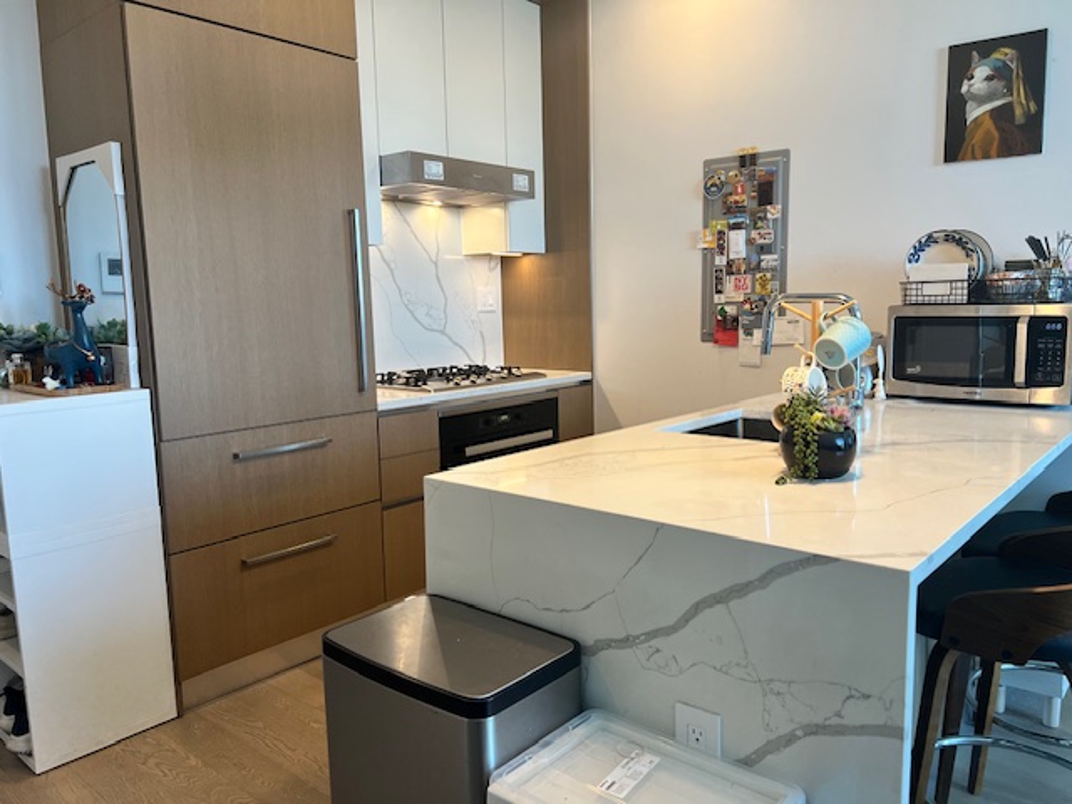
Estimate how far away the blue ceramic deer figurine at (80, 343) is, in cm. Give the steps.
Opposite edges: (52, 284), (65, 388)
True span ≈ 31.6 cm
Apparent span = √((65 - 52)² + (388 - 284)²) = 105 px
Focal length ≈ 800 px
Distance from the camera = focal length × true span / apparent span = 800 × 31.6 / 105 = 240.8 cm
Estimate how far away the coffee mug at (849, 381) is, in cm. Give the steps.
Opposite edges: (834, 378), (874, 378)
True span ≈ 10.0 cm
Apparent span = 874 - 834 = 40 px
Distance from the camera = focal length × true span / apparent span = 800 × 10.0 / 40 = 200.0 cm
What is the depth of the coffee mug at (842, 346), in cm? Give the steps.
Opposite edges: (819, 364), (865, 323)
True span ≈ 14.3 cm
Apparent span = √((865 - 819)² + (364 - 323)²) = 62 px
Distance from the camera = focal length × true span / apparent span = 800 × 14.3 / 62 = 184.5 cm
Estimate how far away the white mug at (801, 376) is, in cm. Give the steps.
Opposite edges: (781, 382), (827, 382)
True span ≈ 10.1 cm
Apparent span = 827 - 781 = 46 px
Distance from the camera = focal length × true span / apparent span = 800 × 10.1 / 46 = 175.7 cm
